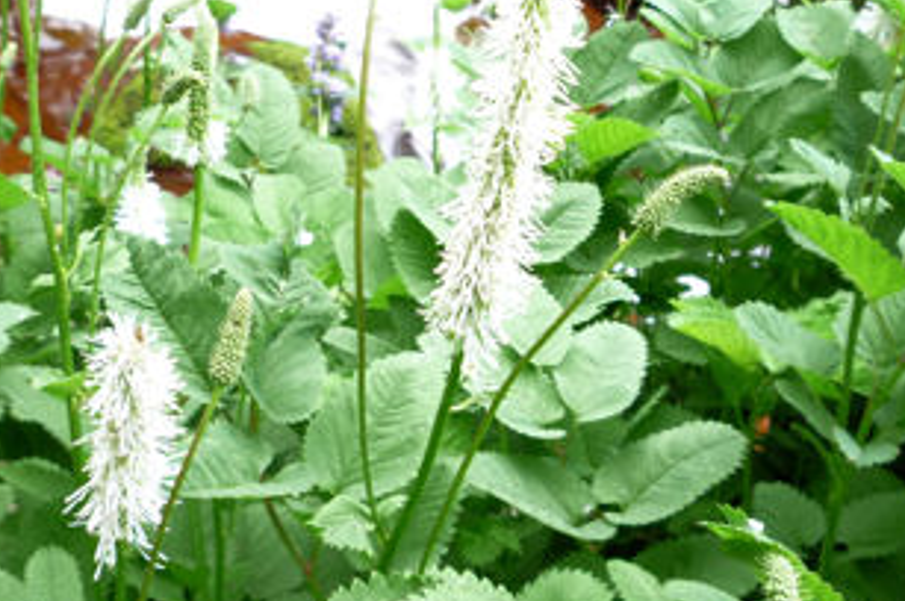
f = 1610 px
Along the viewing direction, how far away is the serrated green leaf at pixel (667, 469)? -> 58.9 cm
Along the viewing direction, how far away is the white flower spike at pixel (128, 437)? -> 48.7 cm
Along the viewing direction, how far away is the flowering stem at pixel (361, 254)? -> 51.4 cm
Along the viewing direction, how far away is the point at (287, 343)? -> 58.4 cm
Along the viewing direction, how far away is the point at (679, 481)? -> 58.2 cm
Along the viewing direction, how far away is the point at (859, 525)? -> 61.4 cm
